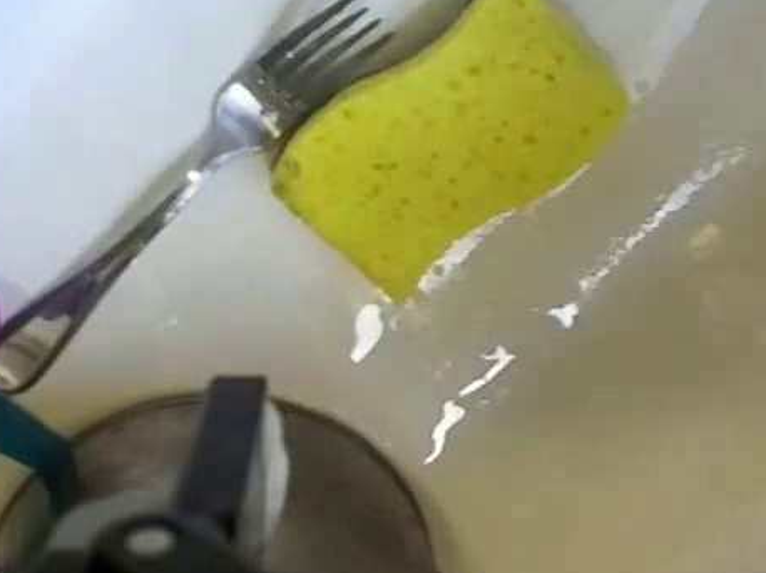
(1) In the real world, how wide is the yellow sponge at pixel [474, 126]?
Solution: For the yellow sponge at pixel [474, 126], the width is 7 cm.
